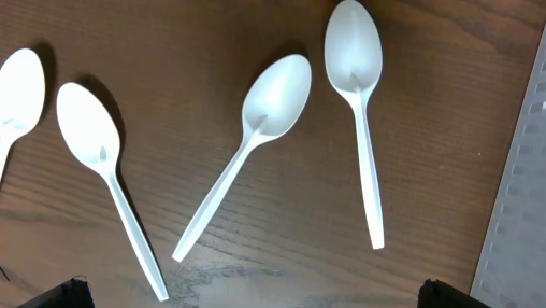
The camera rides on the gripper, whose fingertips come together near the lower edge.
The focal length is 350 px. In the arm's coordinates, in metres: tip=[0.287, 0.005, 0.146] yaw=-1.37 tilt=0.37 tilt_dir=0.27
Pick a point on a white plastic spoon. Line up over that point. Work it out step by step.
White plastic spoon: pixel (281, 89)
Going straight down, the gripper lands at: (255, 204)
Offset right in the picture ≈ 0.017 m
Offset up in the picture ≈ 0.079 m
Picture right, in the arm's axes = (cos(yaw), sin(yaw)) = (cos(-1.37), sin(-1.37)) = (0.199, -0.980)
Picture up, in the arm's axes = (-sin(yaw), cos(yaw)) = (0.980, 0.199)
Move = offset right * picture right + offset up * picture up = 0.017 * (0.199, -0.980) + 0.079 * (0.980, 0.199) = (0.081, -0.001) m
New position = tip + move = (0.287, 0.005) + (0.081, -0.001) = (0.368, 0.004) m
Length of the move = sqrt(0.081^2 + (-0.001)^2) = 0.081 m
Lined up before moving (within 0.02 m)? 0.081 >= 0.02, so no
